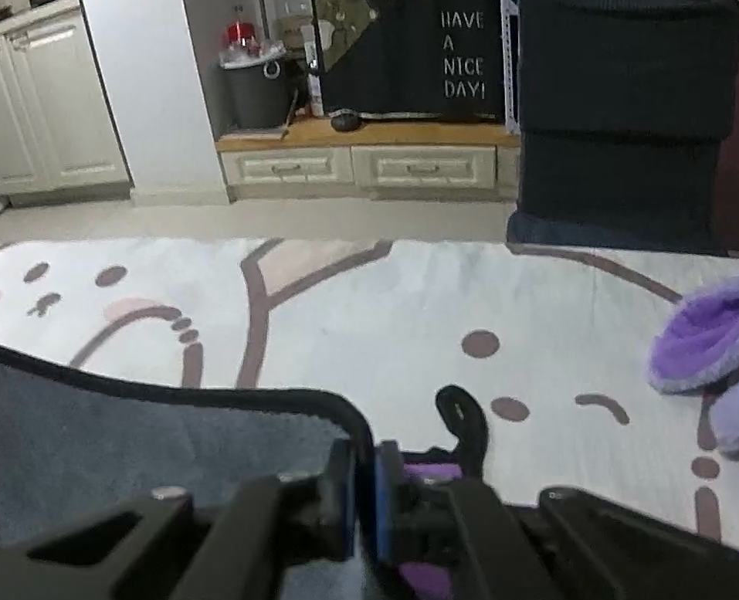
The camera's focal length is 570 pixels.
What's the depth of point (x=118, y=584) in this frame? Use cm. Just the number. 5.9
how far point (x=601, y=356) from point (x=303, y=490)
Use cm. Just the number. 21.8
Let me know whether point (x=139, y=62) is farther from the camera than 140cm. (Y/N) Y
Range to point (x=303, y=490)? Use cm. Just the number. 9.7
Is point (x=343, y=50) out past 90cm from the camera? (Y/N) Y
